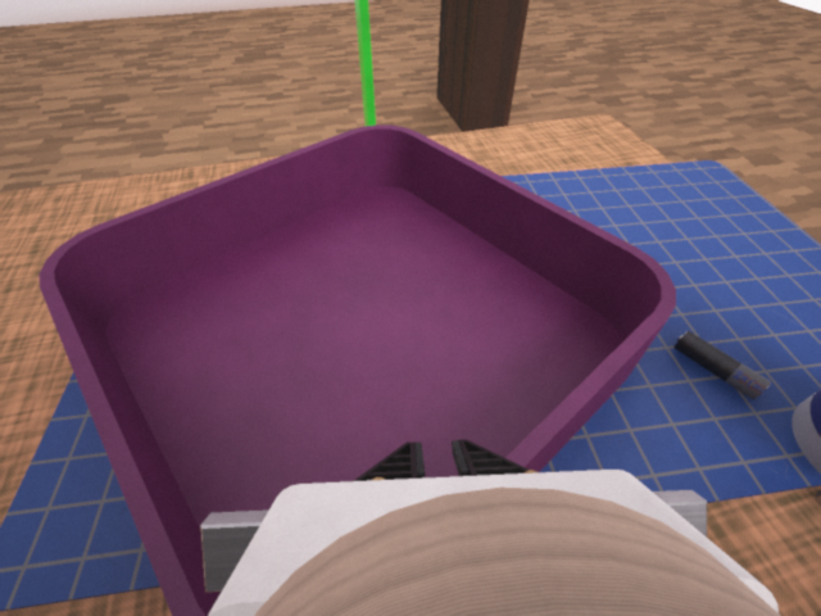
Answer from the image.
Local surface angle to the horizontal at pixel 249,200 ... 90°
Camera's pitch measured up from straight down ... 42°
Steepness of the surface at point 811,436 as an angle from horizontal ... 90°
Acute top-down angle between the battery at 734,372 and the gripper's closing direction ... 53°
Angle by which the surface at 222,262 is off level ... 2°
